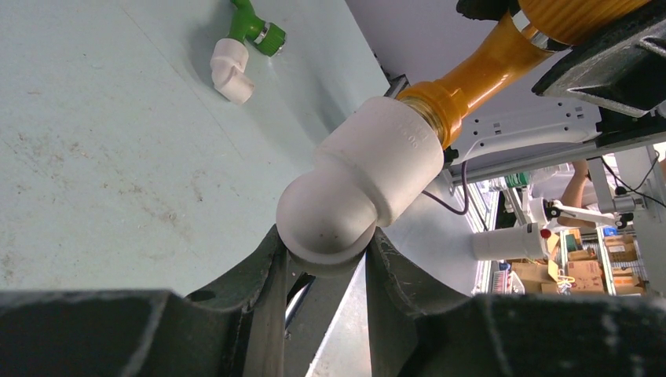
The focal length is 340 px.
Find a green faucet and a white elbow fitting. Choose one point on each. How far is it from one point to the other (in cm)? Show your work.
Green faucet: at (250, 29), depth ≈ 41.0 cm
White elbow fitting: at (380, 156), depth ≈ 10.3 cm
Difference across the image ≈ 21.9 cm
Depth difference = 41.0 − 10.3 = 30.7 cm
Straight-line distance = √(difference across the image² + depth difference²) = √(21.9² + 30.7²) = 37.7 cm
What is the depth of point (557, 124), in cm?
44.5
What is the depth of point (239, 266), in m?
0.094
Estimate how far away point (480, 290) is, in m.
0.870
